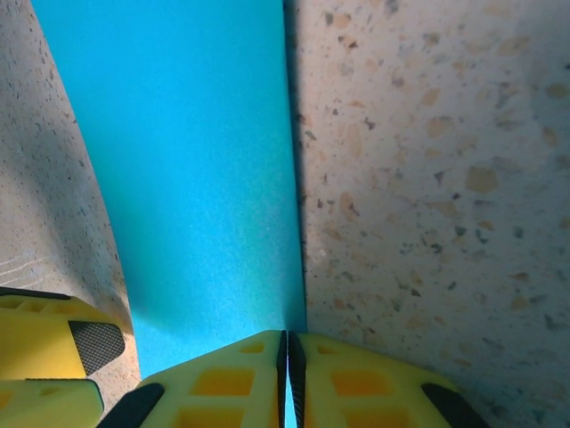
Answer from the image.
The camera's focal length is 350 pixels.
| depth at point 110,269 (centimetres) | 16.1 |
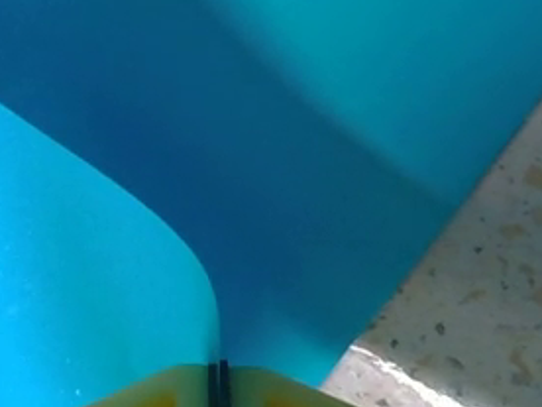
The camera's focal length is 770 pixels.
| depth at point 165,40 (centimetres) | 10.9 |
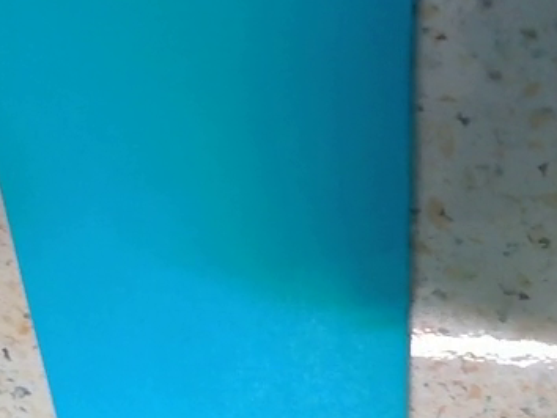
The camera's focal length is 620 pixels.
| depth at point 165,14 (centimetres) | 11.4 |
